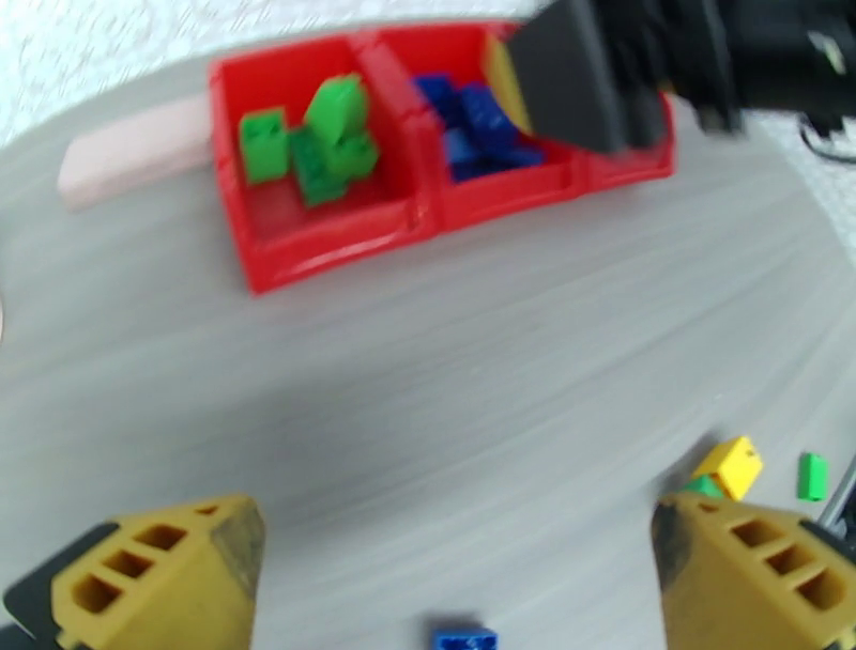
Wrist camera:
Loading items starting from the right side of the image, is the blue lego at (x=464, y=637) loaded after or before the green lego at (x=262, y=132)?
before

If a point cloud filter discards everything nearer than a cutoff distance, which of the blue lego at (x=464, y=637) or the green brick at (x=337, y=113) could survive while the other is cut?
the green brick

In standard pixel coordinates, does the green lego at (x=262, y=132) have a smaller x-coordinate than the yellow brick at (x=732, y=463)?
yes

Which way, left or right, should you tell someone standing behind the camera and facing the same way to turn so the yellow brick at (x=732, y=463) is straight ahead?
right

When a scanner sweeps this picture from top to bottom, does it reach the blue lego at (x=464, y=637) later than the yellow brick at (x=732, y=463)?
yes

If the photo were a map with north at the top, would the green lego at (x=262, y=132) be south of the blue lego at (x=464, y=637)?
no

